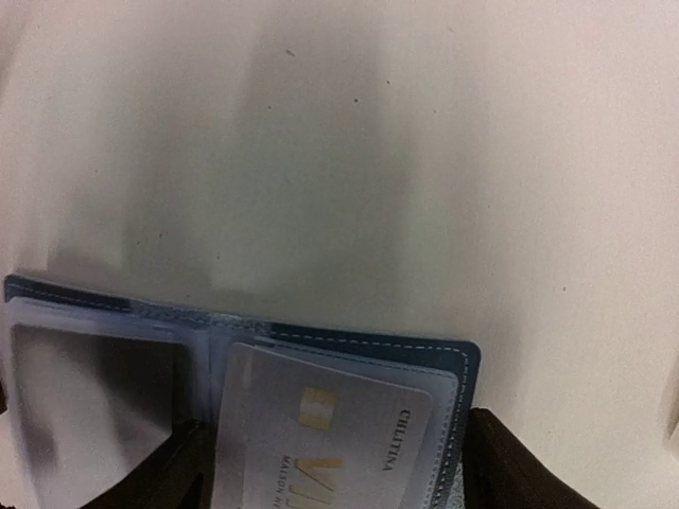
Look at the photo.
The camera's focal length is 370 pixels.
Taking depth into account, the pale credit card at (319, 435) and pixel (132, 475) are 4.9 centimeters apart.
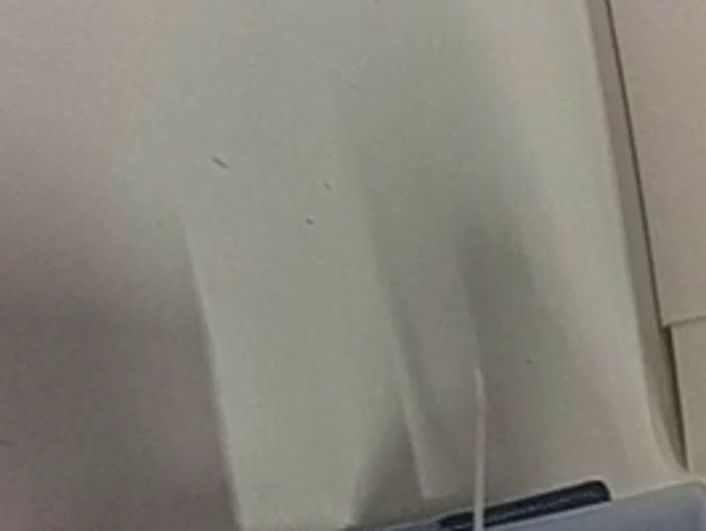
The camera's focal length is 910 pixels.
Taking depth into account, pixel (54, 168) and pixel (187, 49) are 4.3 centimeters apart.
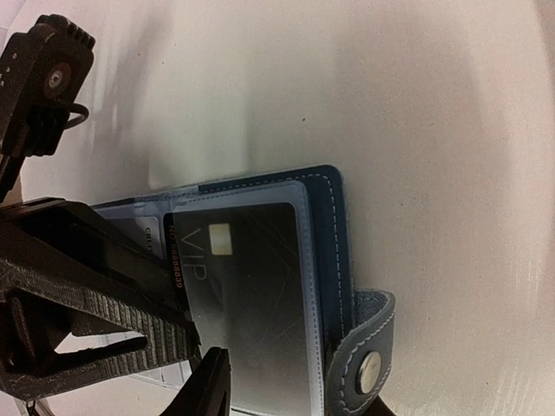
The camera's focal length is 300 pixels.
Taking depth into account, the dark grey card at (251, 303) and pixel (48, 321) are 9.5 centimeters apart.
